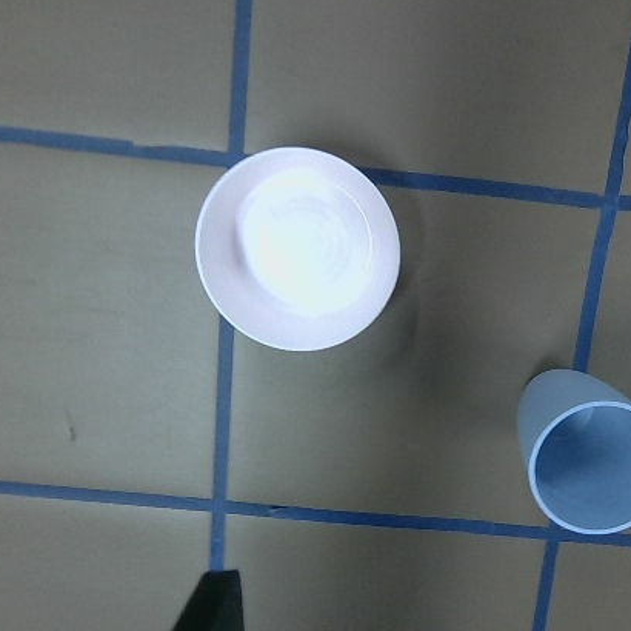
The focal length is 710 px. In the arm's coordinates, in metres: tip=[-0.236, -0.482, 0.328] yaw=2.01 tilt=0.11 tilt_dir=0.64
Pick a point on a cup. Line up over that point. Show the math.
Cup: pixel (599, 454)
Spot straight below the gripper: (407, 307)
Offset right in the picture ≈ 0.121 m
Offset up in the picture ≈ -0.089 m
Picture right, in the arm's axes = (cos(yaw), sin(yaw)) = (cos(2.01), sin(2.01)) = (-0.425, 0.905)
Picture up, in the arm's axes = (-sin(yaw), cos(yaw)) = (-0.905, -0.425)
Move = offset right × picture right + offset up × picture up = 0.121 × (-0.425, 0.905) + (-0.089) × (-0.905, -0.425) = (0.029, 0.147) m
New position = tip + move = (-0.236, -0.482) + (0.029, 0.147) = (-0.207, -0.335) m
Length of the move = √(0.029² + 0.147²) = 0.150 m
Lined up before the move (within 0.02 m)? 0.150 ≥ 0.02, so no
